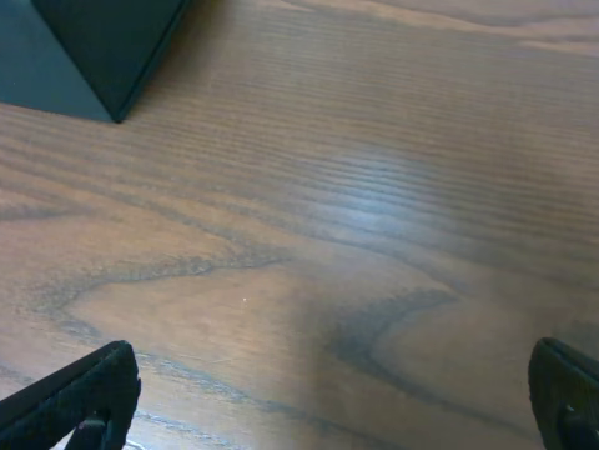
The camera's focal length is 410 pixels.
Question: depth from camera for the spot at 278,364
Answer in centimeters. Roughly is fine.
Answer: 17 centimeters

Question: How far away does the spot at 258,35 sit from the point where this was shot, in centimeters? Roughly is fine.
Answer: 27 centimeters

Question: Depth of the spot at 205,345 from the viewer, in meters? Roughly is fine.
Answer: 0.18 meters

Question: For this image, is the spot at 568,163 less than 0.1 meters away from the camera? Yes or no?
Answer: No

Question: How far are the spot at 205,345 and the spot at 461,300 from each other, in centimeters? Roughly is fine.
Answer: 12 centimeters

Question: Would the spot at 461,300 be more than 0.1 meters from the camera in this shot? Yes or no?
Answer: Yes

